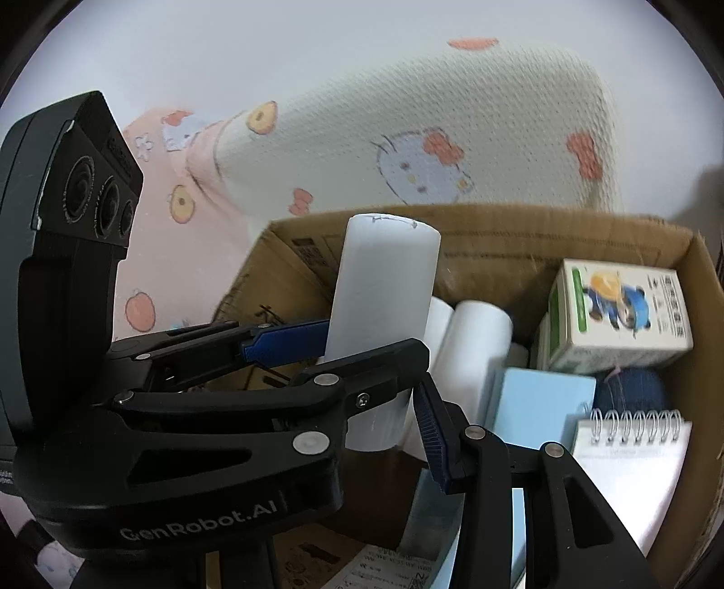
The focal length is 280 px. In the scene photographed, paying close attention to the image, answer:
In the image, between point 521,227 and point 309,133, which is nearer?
point 521,227

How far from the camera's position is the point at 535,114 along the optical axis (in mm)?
179

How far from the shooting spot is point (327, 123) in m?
0.262

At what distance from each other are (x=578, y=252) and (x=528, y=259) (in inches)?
1.21

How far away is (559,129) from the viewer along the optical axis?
17.9 cm

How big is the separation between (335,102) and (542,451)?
325 mm

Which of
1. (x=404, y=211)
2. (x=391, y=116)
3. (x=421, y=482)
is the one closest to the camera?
(x=404, y=211)

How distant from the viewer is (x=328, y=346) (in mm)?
115

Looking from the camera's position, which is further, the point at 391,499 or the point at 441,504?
the point at 391,499

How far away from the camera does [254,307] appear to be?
7.16 inches

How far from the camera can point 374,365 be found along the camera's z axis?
0.298 ft

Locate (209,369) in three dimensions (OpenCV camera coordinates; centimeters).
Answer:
(-6.8, 2.8, 10.6)

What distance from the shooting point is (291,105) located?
25.7 cm

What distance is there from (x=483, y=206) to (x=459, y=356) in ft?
0.272

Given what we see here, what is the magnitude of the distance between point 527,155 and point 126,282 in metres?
0.605

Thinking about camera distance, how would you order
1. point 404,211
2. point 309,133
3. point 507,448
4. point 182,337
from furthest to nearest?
point 309,133 → point 404,211 → point 182,337 → point 507,448

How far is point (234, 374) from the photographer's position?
0.547 ft

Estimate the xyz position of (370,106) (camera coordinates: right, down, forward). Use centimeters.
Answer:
(0.7, -20.5, 23.3)

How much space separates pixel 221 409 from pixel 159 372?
5.2cm

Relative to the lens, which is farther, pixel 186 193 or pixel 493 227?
pixel 186 193

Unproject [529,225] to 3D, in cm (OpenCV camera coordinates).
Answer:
(8.4, -4.1, 11.9)

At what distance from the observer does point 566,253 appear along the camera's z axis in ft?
0.390

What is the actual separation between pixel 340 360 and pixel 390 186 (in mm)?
293
